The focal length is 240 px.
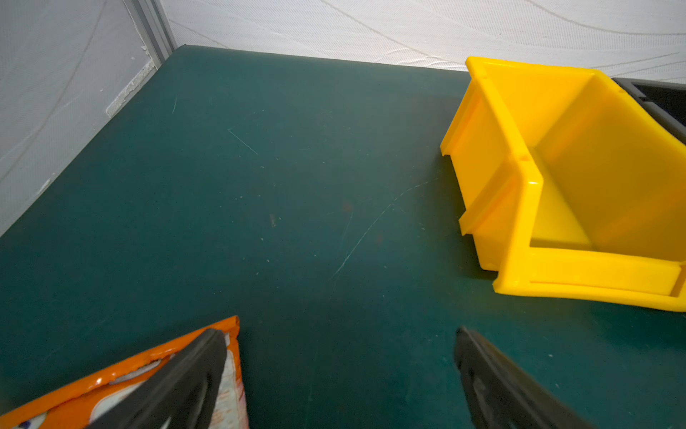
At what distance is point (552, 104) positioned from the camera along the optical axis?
0.223 meters

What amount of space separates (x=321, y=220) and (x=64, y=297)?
17.1 cm

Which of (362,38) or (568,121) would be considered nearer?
(568,121)

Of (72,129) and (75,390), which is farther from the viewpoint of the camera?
(72,129)

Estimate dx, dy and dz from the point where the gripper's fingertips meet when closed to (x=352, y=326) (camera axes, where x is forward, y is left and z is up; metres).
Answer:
(0.057, -0.009, -0.020)

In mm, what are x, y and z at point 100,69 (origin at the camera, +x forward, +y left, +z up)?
(305, 303, 163)

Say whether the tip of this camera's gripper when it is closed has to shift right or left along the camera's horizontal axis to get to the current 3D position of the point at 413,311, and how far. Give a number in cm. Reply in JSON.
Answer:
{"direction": "right", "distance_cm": 4.9}

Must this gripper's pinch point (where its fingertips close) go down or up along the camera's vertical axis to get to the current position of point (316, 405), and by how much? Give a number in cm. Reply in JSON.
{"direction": "down", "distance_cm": 4.8}

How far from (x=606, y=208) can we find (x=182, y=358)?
279mm

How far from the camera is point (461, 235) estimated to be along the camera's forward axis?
0.641 feet

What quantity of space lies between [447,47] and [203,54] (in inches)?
14.44

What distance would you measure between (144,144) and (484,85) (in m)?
0.307

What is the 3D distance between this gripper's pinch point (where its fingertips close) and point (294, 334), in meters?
0.063

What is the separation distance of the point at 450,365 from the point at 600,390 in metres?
0.088

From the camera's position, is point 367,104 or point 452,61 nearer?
point 367,104

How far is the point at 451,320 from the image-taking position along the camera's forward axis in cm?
15.7

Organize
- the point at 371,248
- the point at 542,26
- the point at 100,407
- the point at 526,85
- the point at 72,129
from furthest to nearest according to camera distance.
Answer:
the point at 542,26 → the point at 72,129 → the point at 526,85 → the point at 371,248 → the point at 100,407

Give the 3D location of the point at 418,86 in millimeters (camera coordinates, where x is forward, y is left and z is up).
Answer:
(337, -112, 159)

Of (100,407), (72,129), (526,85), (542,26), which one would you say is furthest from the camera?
(542,26)

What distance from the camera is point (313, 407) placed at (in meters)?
0.128

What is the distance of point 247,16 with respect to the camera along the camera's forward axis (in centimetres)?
35.0

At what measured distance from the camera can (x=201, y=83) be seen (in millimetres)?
307

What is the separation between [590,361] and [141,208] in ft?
1.088

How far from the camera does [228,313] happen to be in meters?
0.152

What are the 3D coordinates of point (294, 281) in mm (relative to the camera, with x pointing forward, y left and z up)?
(166, 31, -48)

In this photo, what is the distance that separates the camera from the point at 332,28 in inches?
14.11

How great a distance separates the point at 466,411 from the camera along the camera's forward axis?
0.429 feet
